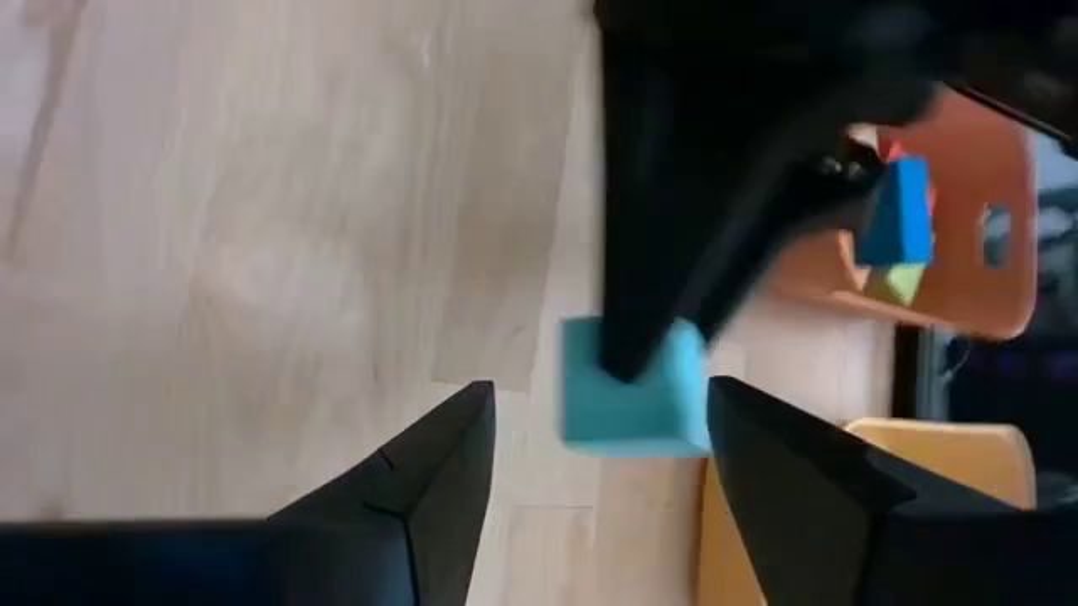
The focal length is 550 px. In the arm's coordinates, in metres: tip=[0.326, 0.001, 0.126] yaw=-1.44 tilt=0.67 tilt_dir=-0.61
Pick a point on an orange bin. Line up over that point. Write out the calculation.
Orange bin: pixel (974, 297)
Spot straight below the gripper: (558, 395)
Error right in the image ≈ 0.362 m
Error up in the image ≈ 0.056 m
Image right, in the arm's axes = (cos(yaw), sin(yaw)) = (cos(-1.44), sin(-1.44)) = (0.130, -0.991)
Image up, in the arm's axes = (-sin(yaw), cos(yaw)) = (0.991, 0.130)
Move = error right * image right + error up * image up = 0.362 * (0.130, -0.991) + 0.056 * (0.991, 0.130) = (0.103, -0.351) m
Goal = tip + move = (0.326, 0.001) + (0.103, -0.351) = (0.429, -0.350) m
Length of the move = sqrt(0.103^2 + (-0.351)^2) = 0.366 m
Already lined up (within 0.02 m)? 0.366 >= 0.02, so no
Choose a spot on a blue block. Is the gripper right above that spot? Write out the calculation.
Blue block: pixel (893, 241)
Spot straight below the gripper: (558, 395)
Error right in the image ≈ 0.257 m
Error up in the image ≈ 0.079 m
Image right, in the arm's axes = (cos(yaw), sin(yaw)) = (cos(-1.44), sin(-1.44)) = (0.130, -0.991)
Image up, in the arm's axes = (-sin(yaw), cos(yaw)) = (0.991, 0.130)
Move = error right * image right + error up * image up = 0.257 * (0.130, -0.991) + 0.079 * (0.991, 0.130) = (0.112, -0.244) m
Goal = tip + move = (0.326, 0.001) + (0.112, -0.244) = (0.438, -0.243) m
Length of the move = sqrt(0.112^2 + (-0.244)^2) = 0.268 m
Lined up (within 0.02 m)? 0.268 >= 0.02, so no
